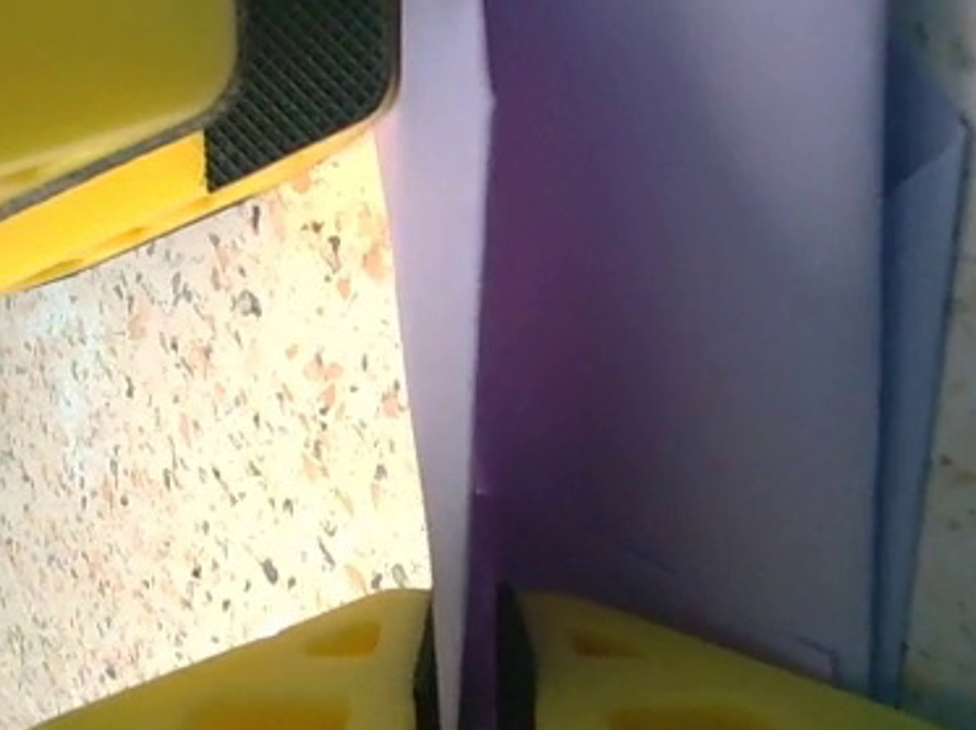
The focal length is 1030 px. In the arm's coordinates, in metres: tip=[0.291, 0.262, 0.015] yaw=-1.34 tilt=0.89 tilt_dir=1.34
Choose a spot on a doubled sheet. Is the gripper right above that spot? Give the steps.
Doubled sheet: at (692, 145)
Going straight down, the gripper lands at: (545, 608)
Offset right in the picture ≈ 0.020 m
Offset up in the picture ≈ 0.044 m
Picture right, in the arm's axes = (cos(yaw), sin(yaw)) = (cos(-1.34), sin(-1.34)) = (0.229, -0.973)
Picture up, in the arm's axes = (-sin(yaw), cos(yaw)) = (0.973, 0.229)
Move = offset right × picture right + offset up × picture up = 0.020 × (0.229, -0.973) + 0.044 × (0.973, 0.229) = (0.047, -0.009) m
New position = tip + move = (0.291, 0.262) + (0.047, -0.009) = (0.338, 0.253) m
Distance to move = √(0.047² + (-0.009)²) = 0.048 m
Lined up (within 0.02 m)? 0.048 ≥ 0.02, so no
